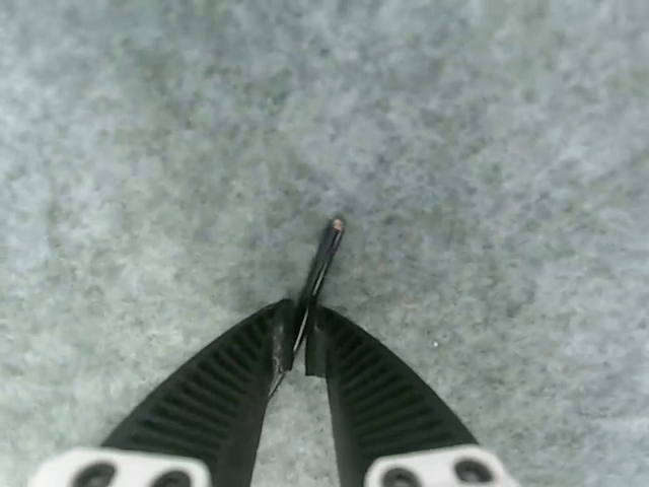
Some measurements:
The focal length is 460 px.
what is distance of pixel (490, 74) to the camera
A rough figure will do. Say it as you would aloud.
ten centimetres

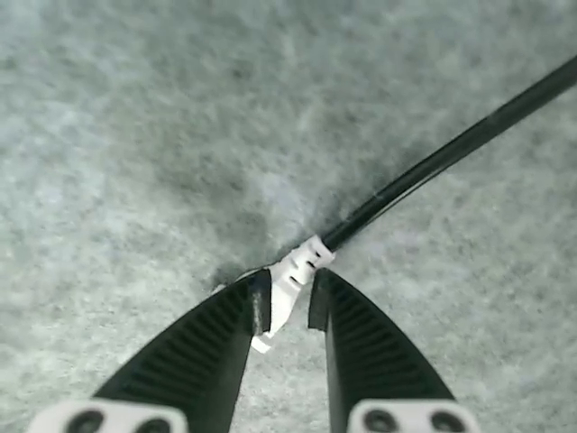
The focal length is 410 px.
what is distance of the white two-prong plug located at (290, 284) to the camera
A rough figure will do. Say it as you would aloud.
twelve centimetres

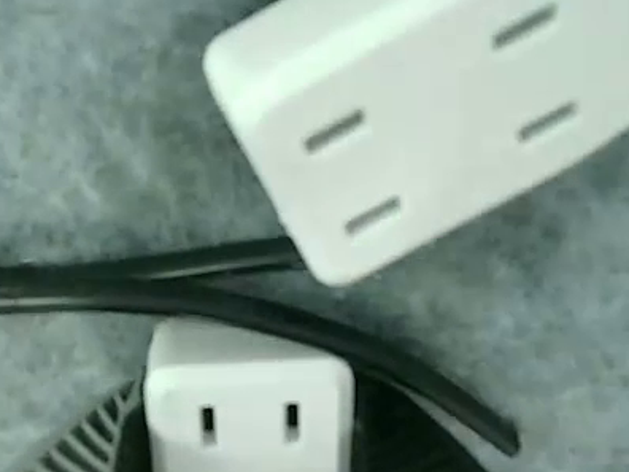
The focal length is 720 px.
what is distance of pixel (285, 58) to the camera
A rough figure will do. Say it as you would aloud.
seven centimetres

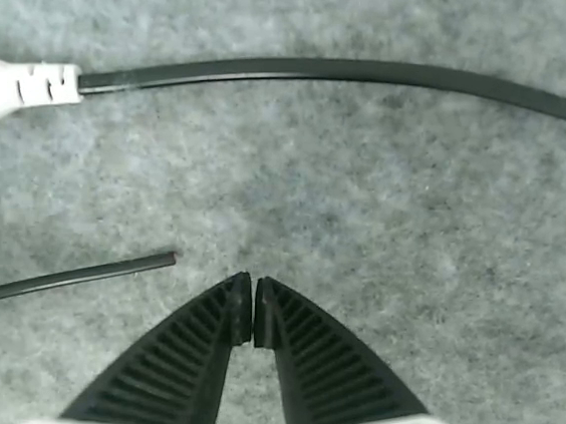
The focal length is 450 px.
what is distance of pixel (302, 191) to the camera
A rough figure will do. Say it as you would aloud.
thirteen centimetres

